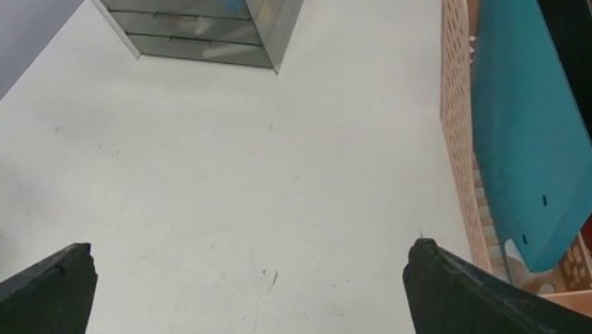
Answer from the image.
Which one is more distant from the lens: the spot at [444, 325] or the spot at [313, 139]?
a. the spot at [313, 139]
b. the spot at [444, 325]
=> a.
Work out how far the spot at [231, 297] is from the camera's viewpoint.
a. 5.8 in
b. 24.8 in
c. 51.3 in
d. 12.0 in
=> b.
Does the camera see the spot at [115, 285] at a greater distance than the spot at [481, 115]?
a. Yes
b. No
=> a.
